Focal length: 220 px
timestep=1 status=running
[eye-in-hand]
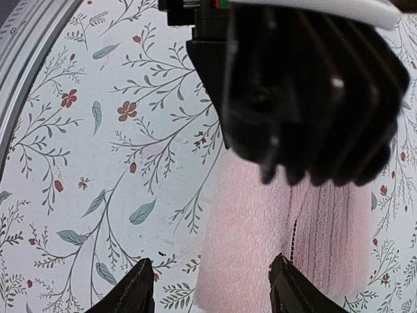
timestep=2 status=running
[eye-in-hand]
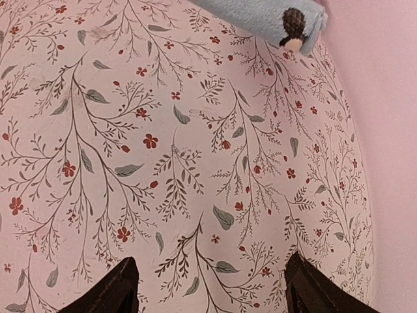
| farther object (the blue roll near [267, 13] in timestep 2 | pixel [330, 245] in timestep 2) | pixel [330, 245] in timestep 2 |
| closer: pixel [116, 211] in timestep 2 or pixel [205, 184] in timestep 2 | pixel [116, 211] in timestep 2 |
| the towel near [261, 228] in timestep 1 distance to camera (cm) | 12 |
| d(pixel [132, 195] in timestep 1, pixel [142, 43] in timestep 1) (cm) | 14 |
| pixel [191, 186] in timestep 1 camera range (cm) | 17 |
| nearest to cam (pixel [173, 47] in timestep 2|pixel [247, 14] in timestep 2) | pixel [247, 14] in timestep 2 |
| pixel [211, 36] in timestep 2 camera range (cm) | 32 |
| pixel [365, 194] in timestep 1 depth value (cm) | 16 |
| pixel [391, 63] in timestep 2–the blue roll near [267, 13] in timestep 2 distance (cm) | 39 |
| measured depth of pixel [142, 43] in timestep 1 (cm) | 19 |
